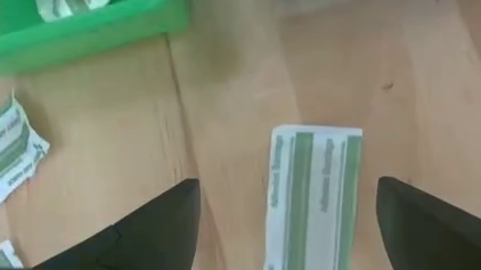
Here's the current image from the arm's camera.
Query: Does reaching the narrow white-and-green paper packet mean moving the hand left or right?
Result: right
Query: How far ahead of the fingertips is the narrow white-and-green paper packet, measured along the gripper's pointing direction? (in cm)
Result: 3.0
